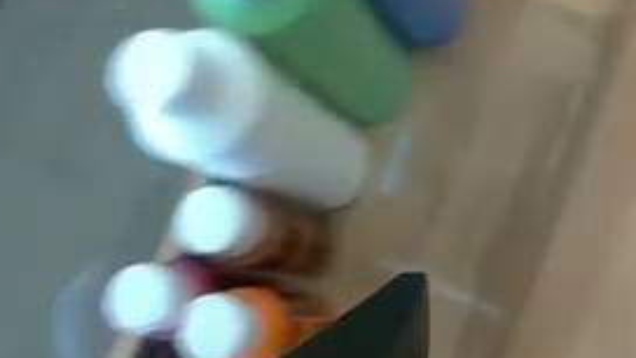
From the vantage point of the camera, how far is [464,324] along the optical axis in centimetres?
37.4

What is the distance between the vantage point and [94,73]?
59.77 inches

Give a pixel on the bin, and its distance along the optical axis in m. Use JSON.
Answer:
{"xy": [522, 54], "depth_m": 0.387}

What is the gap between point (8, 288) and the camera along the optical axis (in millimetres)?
1494

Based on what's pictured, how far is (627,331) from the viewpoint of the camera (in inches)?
13.52

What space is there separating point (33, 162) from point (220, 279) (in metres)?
1.275

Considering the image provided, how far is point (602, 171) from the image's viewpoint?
0.361m

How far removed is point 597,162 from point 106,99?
1252 millimetres

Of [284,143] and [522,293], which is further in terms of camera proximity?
[522,293]

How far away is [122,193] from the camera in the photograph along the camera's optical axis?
1450 mm

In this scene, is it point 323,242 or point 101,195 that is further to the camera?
point 101,195

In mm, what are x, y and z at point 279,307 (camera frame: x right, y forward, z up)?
(-15, 336, -55)

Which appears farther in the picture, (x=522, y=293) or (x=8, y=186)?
(x=8, y=186)

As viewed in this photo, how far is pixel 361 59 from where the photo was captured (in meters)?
0.343

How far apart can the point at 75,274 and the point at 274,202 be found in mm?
1188

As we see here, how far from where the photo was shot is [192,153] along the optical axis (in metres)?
0.285

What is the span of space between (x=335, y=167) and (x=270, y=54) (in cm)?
8.9

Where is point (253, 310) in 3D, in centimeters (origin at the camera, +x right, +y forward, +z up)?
(-2.4, 31.7, -5.2)
